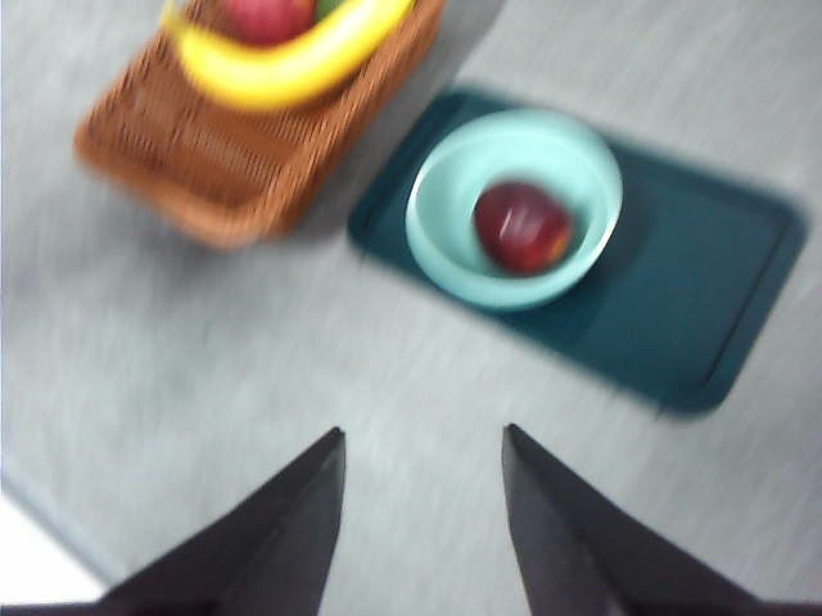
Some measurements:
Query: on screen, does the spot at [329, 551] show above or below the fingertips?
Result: Below.
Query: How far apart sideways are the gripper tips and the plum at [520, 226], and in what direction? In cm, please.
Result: Right 5.8 cm.
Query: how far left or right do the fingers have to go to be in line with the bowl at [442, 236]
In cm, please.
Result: Right 1.3 cm.
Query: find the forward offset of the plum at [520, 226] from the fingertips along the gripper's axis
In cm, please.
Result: 22.7 cm.
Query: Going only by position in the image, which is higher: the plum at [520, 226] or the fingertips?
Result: The plum at [520, 226].
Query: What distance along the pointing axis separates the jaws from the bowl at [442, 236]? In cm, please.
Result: 25.1 cm.
